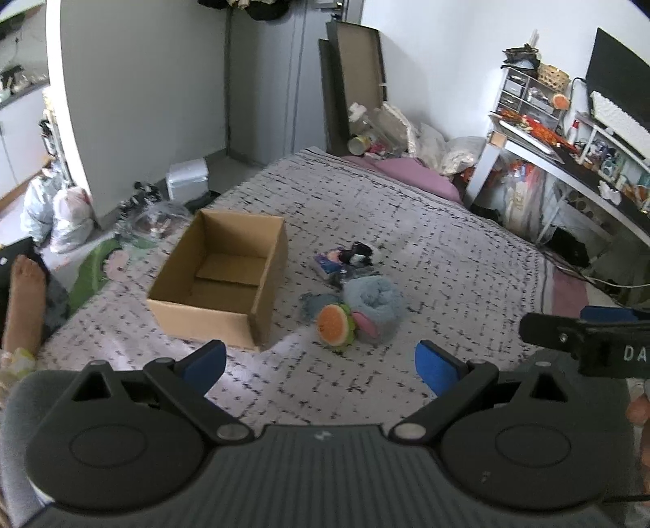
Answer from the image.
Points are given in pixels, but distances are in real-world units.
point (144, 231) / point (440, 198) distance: 44.3 inches
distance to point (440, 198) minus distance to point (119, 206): -16.0 inches
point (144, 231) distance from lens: 43.8 inches
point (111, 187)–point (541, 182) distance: 70.2 inches
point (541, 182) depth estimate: 31.8 inches
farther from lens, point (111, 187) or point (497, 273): Point (111, 187)
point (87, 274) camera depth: 38.8 inches
